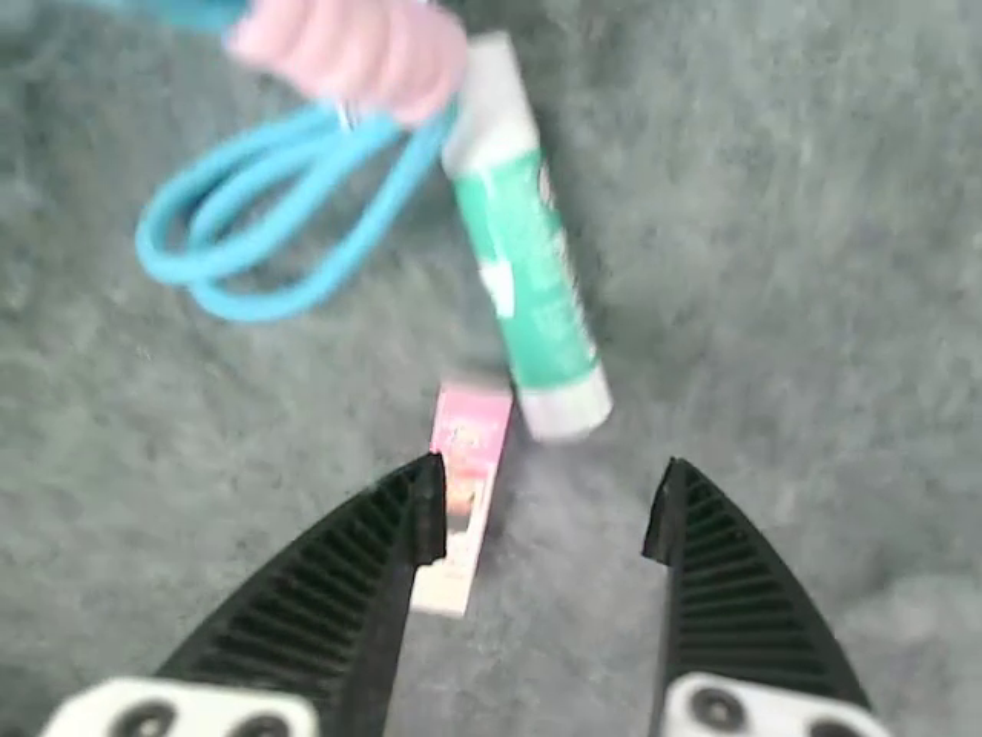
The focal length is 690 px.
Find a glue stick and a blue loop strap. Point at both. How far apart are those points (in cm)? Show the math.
Glue stick: pixel (493, 152), depth ≈ 14.2 cm
Blue loop strap: pixel (304, 146), depth ≈ 14.3 cm
Gap across the image ≈ 3.9 cm
Depth gap = 14.3 − 14.2 = 0.1 cm
Total distance = √(gap across the image² + depth gap²) = √(3.9² + 0.1²) = 3.9 cm
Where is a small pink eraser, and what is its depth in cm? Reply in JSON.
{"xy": [471, 413], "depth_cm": 16.3}
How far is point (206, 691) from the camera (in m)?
0.07
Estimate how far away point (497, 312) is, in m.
0.16
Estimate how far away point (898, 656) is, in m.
0.20
